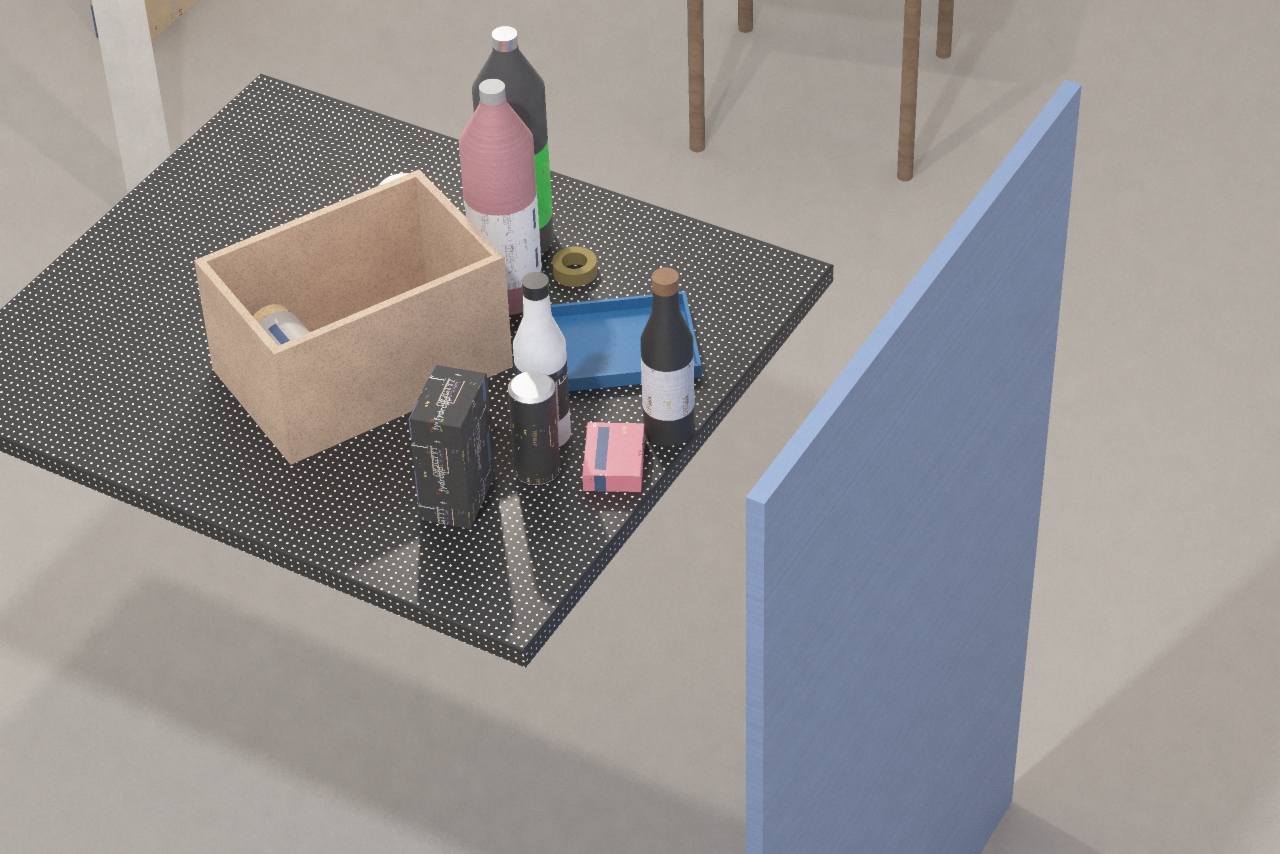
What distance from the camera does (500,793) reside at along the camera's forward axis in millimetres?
4076

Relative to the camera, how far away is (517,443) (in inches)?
127.41

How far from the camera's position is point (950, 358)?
3.10m

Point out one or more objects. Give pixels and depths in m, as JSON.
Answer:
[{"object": "box", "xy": [614, 457], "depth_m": 3.267}]

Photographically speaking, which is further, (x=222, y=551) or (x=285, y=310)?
(x=222, y=551)

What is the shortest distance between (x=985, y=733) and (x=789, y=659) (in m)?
0.90

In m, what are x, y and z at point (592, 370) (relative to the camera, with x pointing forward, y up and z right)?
(3.413, 0.067, -0.057)

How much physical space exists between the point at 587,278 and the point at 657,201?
5.073 feet

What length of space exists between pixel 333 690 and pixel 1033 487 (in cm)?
118.6

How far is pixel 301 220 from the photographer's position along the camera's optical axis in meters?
3.37

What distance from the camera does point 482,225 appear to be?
11.176 ft

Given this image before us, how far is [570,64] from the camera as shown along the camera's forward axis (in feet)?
17.61

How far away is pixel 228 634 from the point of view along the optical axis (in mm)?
4317

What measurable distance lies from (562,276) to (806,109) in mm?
1808

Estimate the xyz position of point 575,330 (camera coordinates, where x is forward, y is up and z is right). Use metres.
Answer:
(3.467, 0.117, -0.078)

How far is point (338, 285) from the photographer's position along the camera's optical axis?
3457 mm

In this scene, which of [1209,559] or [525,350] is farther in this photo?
[1209,559]

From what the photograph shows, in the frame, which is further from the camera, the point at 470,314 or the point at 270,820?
the point at 270,820
